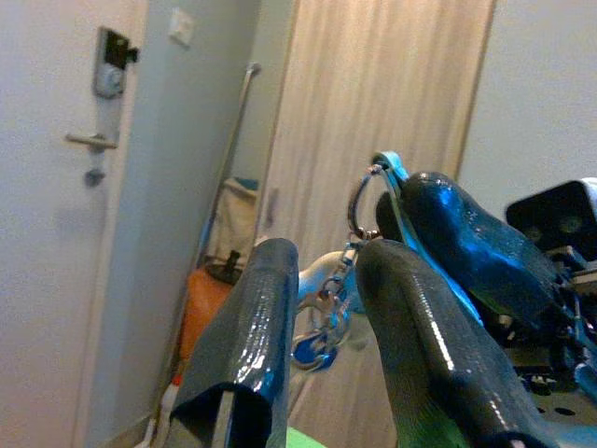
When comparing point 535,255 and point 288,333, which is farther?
point 535,255

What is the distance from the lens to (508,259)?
11.9 cm

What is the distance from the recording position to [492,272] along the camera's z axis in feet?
0.390

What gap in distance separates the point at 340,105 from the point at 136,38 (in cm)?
62.2

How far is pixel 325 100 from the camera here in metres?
1.034

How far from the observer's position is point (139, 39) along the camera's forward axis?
1.093m

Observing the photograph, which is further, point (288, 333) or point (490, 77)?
point (490, 77)

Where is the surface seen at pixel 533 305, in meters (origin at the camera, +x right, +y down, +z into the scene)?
(0.075, 0.026, 0.124)

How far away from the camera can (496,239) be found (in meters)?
0.122

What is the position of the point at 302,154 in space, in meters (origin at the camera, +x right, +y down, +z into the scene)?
(0.003, -0.197, 1.056)

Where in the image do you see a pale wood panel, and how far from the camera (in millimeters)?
[373, 104], 970 millimeters

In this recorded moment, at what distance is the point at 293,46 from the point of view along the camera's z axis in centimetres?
109.3

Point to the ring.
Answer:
(328, 309)

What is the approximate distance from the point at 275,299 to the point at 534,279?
3.70 inches

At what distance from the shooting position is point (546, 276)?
127 millimetres

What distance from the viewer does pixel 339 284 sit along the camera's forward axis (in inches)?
5.06

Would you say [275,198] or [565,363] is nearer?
[565,363]

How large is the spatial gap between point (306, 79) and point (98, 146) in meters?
0.598

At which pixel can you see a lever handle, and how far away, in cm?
(90, 142), 100.4 cm

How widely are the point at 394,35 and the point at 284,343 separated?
3.443 ft
